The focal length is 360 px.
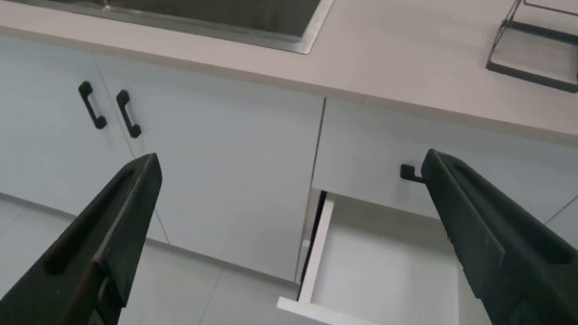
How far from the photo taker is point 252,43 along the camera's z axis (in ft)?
1.779

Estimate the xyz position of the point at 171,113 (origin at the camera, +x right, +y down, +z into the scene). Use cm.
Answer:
(-20.7, -8.5, 61.3)

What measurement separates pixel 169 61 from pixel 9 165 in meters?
0.727

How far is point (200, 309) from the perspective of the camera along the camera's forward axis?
100.4 centimetres

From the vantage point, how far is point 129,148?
2.358 feet

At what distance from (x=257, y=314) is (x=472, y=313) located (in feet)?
1.895

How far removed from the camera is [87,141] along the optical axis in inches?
29.00

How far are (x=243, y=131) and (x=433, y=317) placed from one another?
0.513 metres

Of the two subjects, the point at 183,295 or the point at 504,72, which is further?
the point at 183,295

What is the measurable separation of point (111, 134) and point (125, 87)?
15.2 centimetres

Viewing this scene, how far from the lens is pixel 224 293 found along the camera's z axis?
1.040 m

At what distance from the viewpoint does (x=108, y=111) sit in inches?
25.60

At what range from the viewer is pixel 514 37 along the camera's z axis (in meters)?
0.607

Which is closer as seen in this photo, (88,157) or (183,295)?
(88,157)

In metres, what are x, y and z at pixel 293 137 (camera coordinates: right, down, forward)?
(0.005, -0.040, 0.588)

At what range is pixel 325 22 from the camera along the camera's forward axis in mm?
609

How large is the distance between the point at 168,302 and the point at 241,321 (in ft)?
0.731

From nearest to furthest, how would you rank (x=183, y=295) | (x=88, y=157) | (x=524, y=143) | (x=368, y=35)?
(x=524, y=143), (x=368, y=35), (x=88, y=157), (x=183, y=295)

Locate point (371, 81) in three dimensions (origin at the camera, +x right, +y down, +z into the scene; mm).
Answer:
(110, -111, 502)

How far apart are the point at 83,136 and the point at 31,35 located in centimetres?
24.1

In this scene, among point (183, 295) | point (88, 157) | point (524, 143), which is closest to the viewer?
point (524, 143)

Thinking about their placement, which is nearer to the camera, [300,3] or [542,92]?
[542,92]

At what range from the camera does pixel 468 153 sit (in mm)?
524
